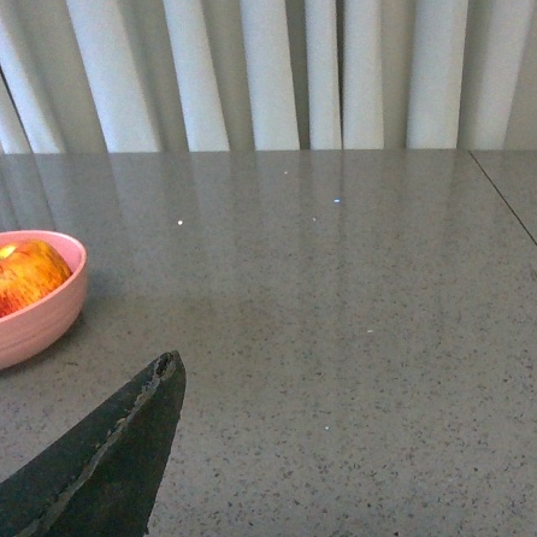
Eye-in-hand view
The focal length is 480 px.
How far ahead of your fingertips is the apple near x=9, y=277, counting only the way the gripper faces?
18.2 cm.

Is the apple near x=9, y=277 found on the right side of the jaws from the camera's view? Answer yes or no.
No.

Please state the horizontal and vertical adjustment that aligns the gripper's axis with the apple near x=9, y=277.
Left 21.2 cm; down 9.7 cm.

